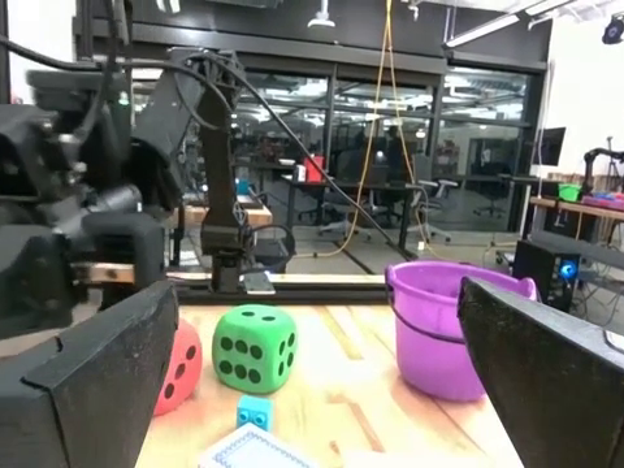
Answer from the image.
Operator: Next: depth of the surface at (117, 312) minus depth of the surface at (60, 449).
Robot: About 0.024m.
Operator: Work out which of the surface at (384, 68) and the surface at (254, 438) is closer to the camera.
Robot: The surface at (254, 438).
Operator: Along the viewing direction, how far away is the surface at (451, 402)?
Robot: About 0.497m.
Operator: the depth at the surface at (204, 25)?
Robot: About 4.177m.
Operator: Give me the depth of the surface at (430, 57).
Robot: About 4.814m.
